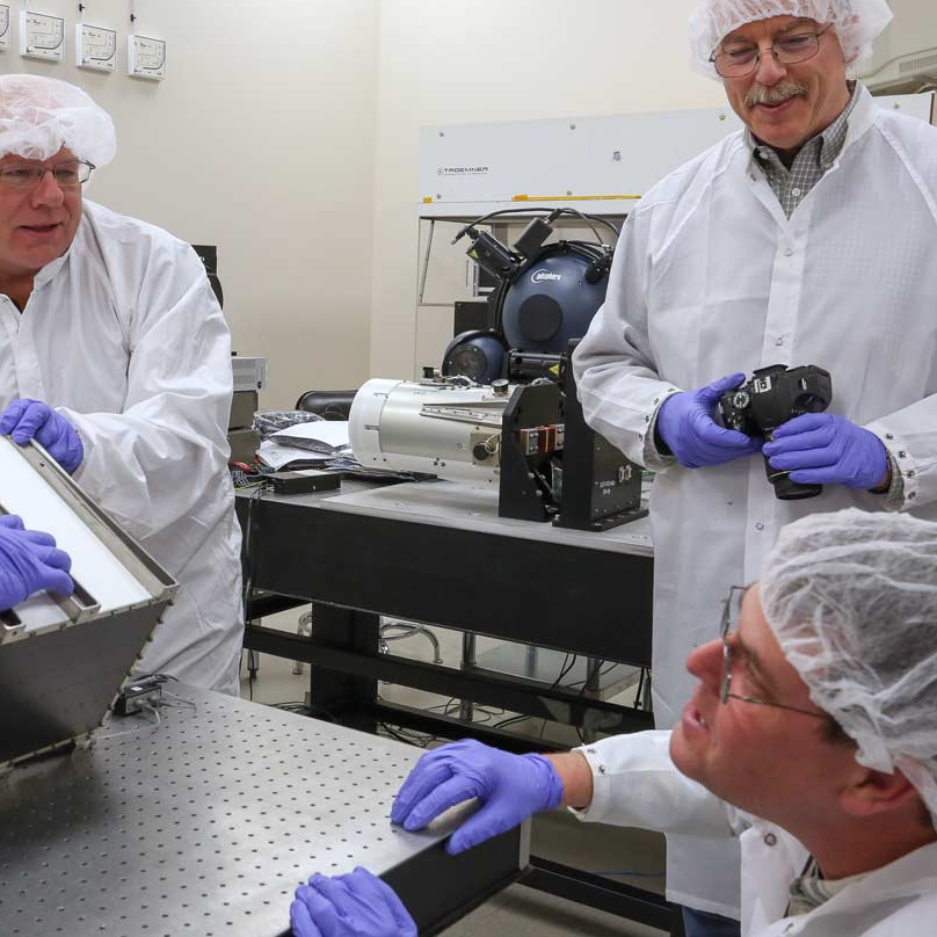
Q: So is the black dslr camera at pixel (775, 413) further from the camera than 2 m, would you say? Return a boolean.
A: false
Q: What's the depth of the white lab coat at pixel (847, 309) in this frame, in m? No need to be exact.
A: about 1.7 m
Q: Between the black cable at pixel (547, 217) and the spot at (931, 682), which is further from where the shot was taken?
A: the black cable at pixel (547, 217)
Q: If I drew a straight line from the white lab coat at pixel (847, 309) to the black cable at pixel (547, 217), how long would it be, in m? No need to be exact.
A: about 1.1 m
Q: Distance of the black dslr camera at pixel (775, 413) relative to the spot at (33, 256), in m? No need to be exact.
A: about 0.9 m
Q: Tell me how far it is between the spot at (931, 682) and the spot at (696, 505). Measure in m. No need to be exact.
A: about 0.7 m
